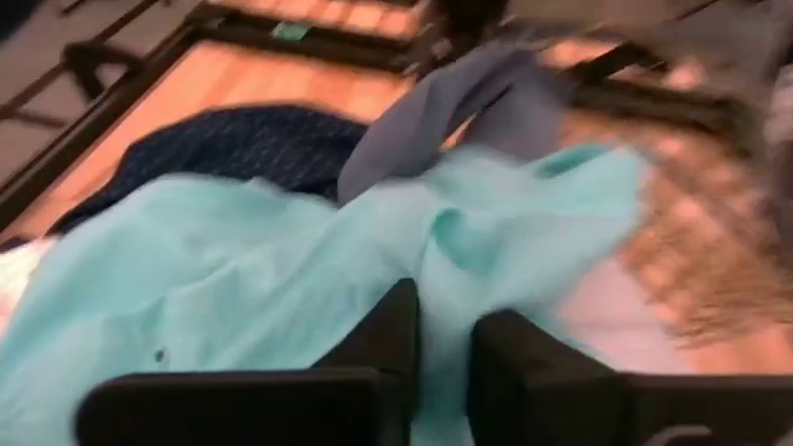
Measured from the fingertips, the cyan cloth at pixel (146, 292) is 7.7 in away.
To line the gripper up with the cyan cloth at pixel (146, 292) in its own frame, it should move 6.1 in left and 2.3 in down.
